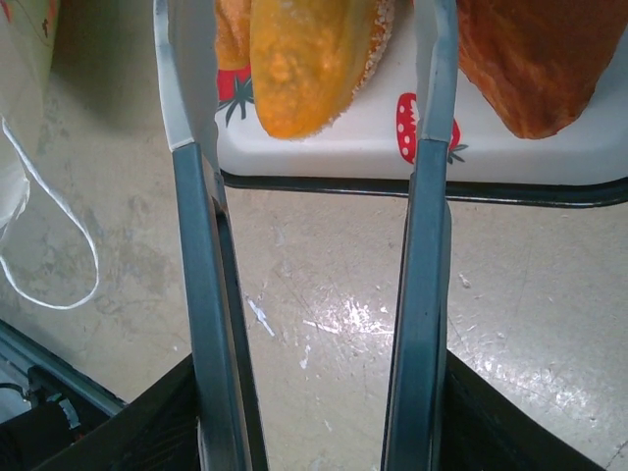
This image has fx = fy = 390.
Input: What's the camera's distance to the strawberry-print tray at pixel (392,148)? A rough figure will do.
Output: About 8 inches
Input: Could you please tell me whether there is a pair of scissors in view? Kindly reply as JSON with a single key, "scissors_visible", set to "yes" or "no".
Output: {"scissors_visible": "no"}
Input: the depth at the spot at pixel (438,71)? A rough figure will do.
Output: About 3 inches
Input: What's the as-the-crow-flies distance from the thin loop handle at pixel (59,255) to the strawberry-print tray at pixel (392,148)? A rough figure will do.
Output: About 16 inches
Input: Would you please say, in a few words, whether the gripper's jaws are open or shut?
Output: They are open.
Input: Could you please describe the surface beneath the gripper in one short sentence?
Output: It is a scuffed, greyish-beige surface with a slight shine.
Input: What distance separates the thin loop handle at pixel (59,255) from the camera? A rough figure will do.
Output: About 17 inches
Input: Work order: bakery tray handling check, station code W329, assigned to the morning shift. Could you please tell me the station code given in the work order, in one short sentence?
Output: The station code is W329.
